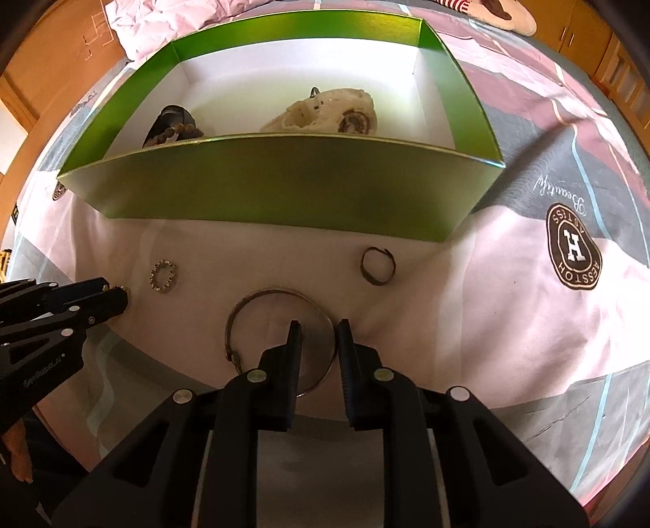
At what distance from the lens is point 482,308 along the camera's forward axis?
12.4 centimetres

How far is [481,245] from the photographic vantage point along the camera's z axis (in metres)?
0.13

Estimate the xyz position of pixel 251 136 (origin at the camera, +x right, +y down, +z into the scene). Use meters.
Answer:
(-0.025, -0.046, 0.079)

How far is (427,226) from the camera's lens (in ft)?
0.41

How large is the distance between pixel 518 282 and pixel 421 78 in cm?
19.6

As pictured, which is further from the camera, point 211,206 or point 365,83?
point 365,83

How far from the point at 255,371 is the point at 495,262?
5.85 inches

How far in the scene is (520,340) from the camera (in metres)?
0.11

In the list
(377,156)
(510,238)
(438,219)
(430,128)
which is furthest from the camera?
(430,128)

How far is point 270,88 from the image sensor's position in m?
0.20

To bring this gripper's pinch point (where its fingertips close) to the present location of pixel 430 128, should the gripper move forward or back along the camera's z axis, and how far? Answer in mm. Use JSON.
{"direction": "forward", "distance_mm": 30}

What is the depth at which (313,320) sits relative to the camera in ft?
0.43

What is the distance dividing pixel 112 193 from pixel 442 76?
0.794 feet

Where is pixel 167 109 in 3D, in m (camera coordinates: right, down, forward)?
(-0.137, -0.138, 0.160)

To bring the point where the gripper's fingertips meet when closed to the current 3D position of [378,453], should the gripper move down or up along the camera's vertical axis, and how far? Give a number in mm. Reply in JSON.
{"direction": "down", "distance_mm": 64}

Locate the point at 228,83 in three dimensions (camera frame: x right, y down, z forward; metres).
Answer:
(-0.103, -0.204, 0.213)

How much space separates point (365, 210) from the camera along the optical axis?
0.12 metres

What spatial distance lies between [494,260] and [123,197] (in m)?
0.25

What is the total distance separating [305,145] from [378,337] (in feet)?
0.32

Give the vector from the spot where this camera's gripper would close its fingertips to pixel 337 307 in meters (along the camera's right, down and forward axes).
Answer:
(0.008, -0.014, 0.002)

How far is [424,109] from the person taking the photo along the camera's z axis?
17.4 cm

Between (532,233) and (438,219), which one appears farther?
(532,233)

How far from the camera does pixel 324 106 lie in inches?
5.05

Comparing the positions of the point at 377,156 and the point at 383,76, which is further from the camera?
the point at 383,76

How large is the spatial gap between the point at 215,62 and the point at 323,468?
37.9cm

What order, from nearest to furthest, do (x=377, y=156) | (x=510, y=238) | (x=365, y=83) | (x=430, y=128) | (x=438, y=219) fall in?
(x=377, y=156)
(x=438, y=219)
(x=510, y=238)
(x=430, y=128)
(x=365, y=83)

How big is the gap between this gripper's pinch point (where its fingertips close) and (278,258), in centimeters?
4.9
